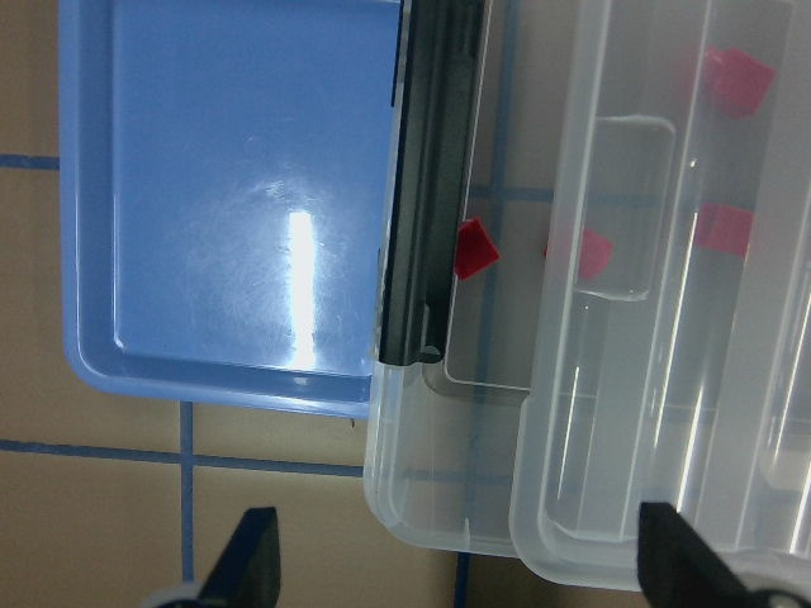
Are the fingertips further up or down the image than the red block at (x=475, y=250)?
The fingertips are further down in the image.
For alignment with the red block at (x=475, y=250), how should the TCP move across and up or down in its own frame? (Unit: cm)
It's 3.0 cm right and 6.8 cm up.
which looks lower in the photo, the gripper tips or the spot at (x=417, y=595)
In the photo, the spot at (x=417, y=595) appears lower than the gripper tips.
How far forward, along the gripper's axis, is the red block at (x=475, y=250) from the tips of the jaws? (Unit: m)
0.241 m along the approach axis.
